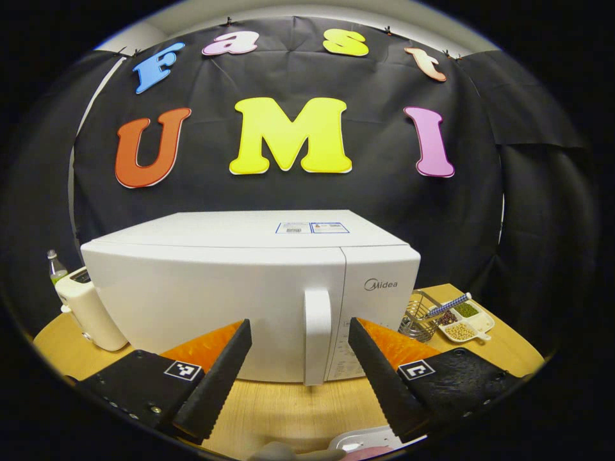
The depth of the microwave @ column 229, row 288 is 15.2 centimetres.
The depth of pixel column 341, row 108 is 50.0 centimetres.
The depth of the door handle @ column 317, row 335 is 14.1 centimetres.
The depth of pixel column 405, row 171 is 52.6 centimetres.
The depth of pixel column 475, row 194 is 55.3 centimetres.
